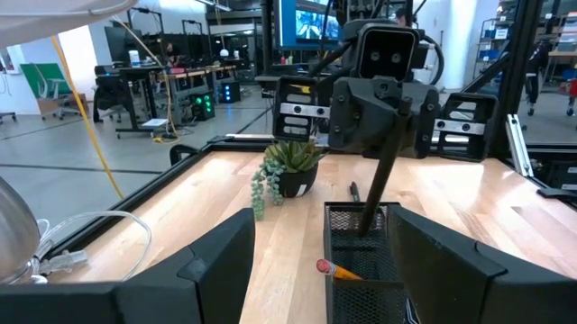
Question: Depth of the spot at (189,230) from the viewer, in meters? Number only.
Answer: 0.44

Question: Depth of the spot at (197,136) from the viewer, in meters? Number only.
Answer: 4.16

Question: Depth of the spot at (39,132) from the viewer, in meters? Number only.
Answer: 4.70

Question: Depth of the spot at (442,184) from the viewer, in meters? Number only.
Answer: 0.56

